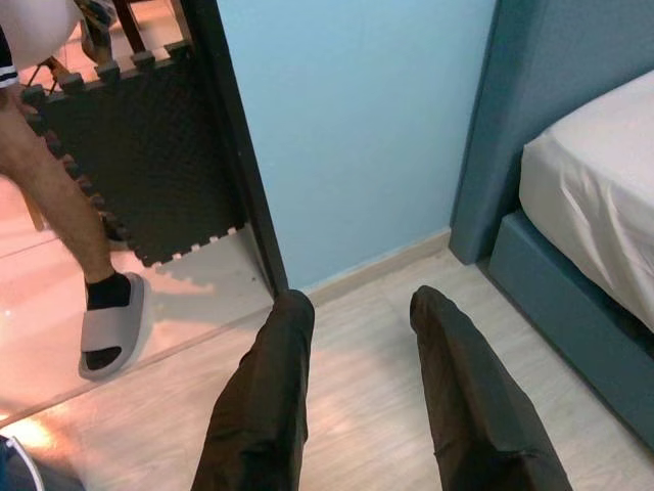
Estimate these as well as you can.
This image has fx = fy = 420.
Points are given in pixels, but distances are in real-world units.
Between the point at (96, 365) and the point at (159, 83), what's the distance?
=> approx. 57.4 cm
Next: the point at (96, 365) or the point at (74, 120), which is closer to the camera?
=> the point at (74, 120)
how far is it the point at (271, 406) to the point at (74, 120)
=> approx. 70.4 cm
The point at (233, 163) from the point at (581, 112), distance?
=> approx. 54.9 cm
What depth would a depth sensor at the camera report for the point at (271, 406)?
=> approx. 6.7 cm
Compute the depth of the point at (233, 163) in camera coordinates.
=> approx. 65.4 cm
